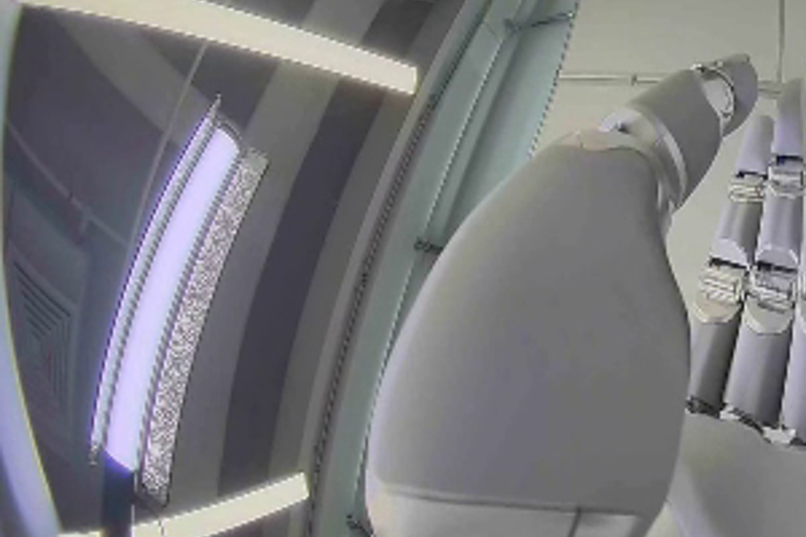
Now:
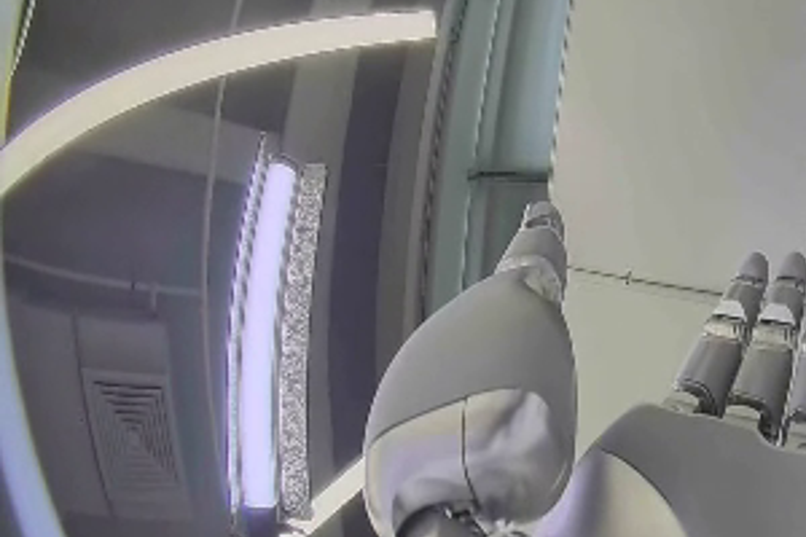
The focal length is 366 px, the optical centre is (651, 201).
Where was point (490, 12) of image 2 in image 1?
[471, 92]
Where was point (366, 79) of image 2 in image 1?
[339, 109]
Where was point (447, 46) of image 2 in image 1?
[423, 109]
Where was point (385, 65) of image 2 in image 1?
[360, 104]
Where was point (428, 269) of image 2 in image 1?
[356, 322]
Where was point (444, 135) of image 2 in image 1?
[401, 194]
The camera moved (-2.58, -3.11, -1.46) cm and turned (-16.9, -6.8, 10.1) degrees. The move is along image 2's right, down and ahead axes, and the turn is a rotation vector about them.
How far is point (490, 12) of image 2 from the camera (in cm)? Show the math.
Match in image 1: (471, 92)
Lens distortion: too large to triangulate
Depth ≈ 174.5 cm
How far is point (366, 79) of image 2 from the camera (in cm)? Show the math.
Match in image 1: (339, 109)
Lens distortion: too large to triangulate
Depth ≈ 133.6 cm
